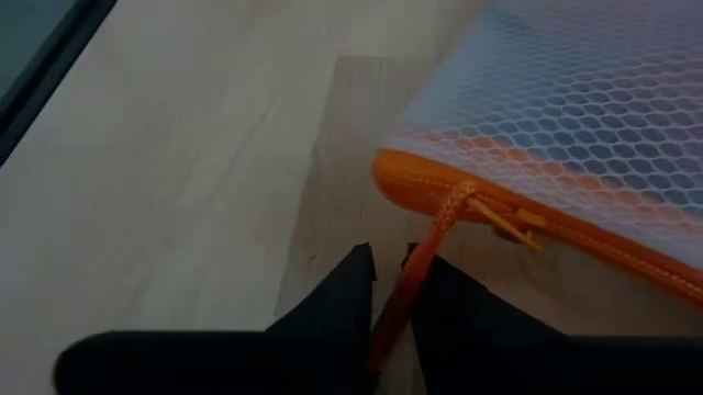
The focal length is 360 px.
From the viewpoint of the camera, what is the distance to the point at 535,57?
11.2cm

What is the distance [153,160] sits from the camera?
0.139 meters

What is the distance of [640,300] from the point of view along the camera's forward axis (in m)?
0.106

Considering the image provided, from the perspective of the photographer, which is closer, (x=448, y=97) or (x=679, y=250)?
(x=679, y=250)

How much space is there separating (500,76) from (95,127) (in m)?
0.158

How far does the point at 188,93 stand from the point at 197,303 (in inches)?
3.59

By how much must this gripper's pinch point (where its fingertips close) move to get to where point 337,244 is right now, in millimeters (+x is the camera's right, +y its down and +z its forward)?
(-16, -3, 10)

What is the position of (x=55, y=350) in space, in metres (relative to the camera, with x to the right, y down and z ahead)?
(-0.092, 0.047, 0.109)

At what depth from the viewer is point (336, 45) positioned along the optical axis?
6.40 inches

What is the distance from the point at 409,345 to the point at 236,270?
0.060m

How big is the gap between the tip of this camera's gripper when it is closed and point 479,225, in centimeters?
3.4

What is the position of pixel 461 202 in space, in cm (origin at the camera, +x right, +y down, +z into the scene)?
(2.6, 0.1, 8.7)

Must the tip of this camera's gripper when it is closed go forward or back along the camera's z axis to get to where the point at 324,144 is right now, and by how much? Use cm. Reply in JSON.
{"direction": "forward", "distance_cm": 3.0}

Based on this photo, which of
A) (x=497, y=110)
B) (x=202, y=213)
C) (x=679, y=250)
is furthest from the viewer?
(x=202, y=213)

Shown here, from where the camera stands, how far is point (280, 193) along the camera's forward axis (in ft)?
0.426

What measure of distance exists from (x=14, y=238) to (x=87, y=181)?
0.030 metres

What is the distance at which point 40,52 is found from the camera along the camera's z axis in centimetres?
16.9

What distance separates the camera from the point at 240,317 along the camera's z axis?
0.364ft

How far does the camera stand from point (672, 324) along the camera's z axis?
0.103 m

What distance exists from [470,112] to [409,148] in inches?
0.87

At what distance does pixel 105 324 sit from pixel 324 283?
0.271 ft

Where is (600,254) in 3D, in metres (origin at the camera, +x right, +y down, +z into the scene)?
(0.058, 0.013, 0.083)

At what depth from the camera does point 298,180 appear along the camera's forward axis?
0.433ft

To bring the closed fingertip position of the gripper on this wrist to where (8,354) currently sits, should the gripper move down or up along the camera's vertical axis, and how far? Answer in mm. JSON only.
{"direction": "down", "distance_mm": 29}

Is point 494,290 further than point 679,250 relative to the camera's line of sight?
Yes

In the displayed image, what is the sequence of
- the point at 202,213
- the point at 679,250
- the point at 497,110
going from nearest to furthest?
the point at 679,250, the point at 497,110, the point at 202,213

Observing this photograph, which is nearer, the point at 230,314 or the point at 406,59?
the point at 230,314
